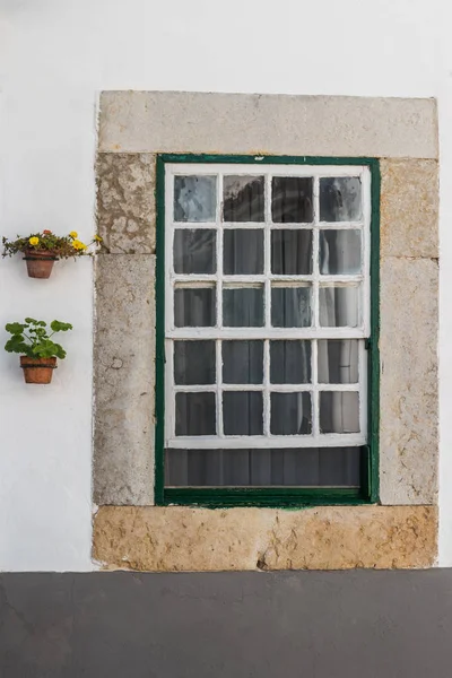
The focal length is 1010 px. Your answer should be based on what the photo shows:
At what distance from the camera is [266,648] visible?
4.85 m

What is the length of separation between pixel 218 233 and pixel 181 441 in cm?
104

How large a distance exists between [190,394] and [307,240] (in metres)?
0.96

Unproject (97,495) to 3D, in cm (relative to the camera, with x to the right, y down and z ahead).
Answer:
(-61, 75, 486)

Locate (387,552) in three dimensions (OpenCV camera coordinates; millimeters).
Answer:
(784, 1038, 4938)

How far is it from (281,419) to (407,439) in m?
0.62

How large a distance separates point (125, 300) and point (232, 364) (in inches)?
24.4

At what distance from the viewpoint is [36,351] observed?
4.66 metres

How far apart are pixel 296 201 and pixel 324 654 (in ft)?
7.23

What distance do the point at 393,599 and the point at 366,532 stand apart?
346 millimetres

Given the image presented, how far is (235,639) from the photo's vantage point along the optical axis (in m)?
4.84

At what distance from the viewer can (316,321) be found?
5.01 metres

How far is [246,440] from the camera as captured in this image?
500cm

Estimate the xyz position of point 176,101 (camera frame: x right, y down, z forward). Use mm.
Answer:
(-238, -1151, 4906)

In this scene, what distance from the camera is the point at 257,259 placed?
503 centimetres

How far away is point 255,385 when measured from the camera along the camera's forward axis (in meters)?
5.02

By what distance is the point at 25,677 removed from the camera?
4797mm

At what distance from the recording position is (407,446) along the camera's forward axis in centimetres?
495
